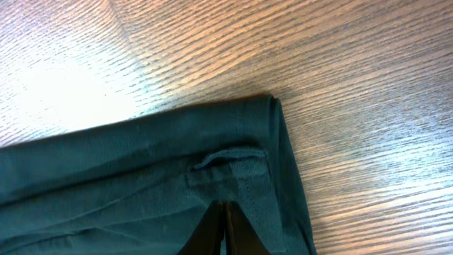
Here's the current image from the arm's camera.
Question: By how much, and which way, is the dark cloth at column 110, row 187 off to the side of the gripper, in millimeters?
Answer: left: 87 mm

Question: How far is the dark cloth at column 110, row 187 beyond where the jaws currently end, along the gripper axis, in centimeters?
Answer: approximately 6.7 cm

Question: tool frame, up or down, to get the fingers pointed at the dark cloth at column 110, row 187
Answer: down

